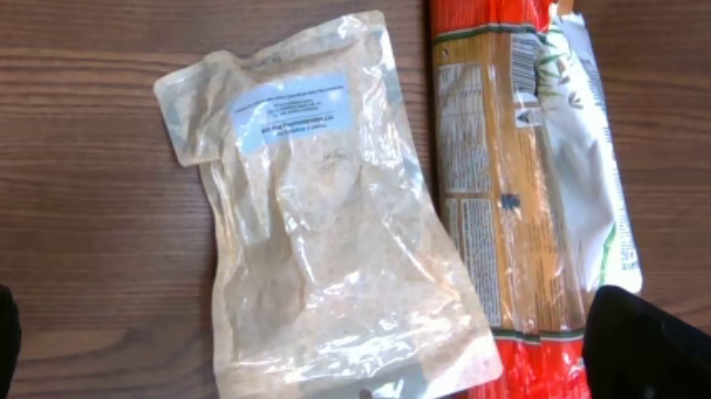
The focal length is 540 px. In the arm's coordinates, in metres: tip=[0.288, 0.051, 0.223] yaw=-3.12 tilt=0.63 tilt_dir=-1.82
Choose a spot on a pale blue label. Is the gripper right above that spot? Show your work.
Pale blue label: at (292, 108)
Spot straight below the gripper: (215, 237)
Offset right in the image: about 0.040 m
Offset up in the image: about 0.073 m
Image right, in the arm's axes = (cos(yaw), sin(yaw)) = (cos(-3.12), sin(-3.12)) = (-1.000, -0.022)
Image up, in the arm's axes = (-sin(yaw), cos(yaw)) = (0.022, -1.000)
Move = offset right * image right + offset up * image up = 0.040 * (-1.000, -0.022) + 0.073 * (0.022, -1.000) = (-0.038, -0.074) m
New position = tip + move = (0.288, 0.051) + (-0.038, -0.074) = (0.250, -0.023) m
Length of the move = sqrt((-0.038)^2 + (-0.074)^2) = 0.083 m
Lined up (within 0.02 m)? 0.083 >= 0.02, so no
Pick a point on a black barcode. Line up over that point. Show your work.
Black barcode: at (524, 40)
Spot straight below the gripper: (215, 237)
Offset right in the image: about 0.172 m
Offset up in the image: about 0.115 m
Image right, in the arm's axes = (cos(yaw), sin(yaw)) = (cos(-3.12), sin(-3.12)) = (-1.000, -0.022)
Image up, in the arm's axes = (-sin(yaw), cos(yaw)) = (0.022, -1.000)
Move = offset right * image right + offset up * image up = 0.172 * (-1.000, -0.022) + 0.115 * (0.022, -1.000) = (-0.169, -0.119) m
New position = tip + move = (0.288, 0.051) + (-0.169, -0.119) = (0.119, -0.068) m
Length of the move = sqrt((-0.169)^2 + (-0.119)^2) = 0.207 m
Lined up already (within 0.02 m)? 0.207 >= 0.02, so no
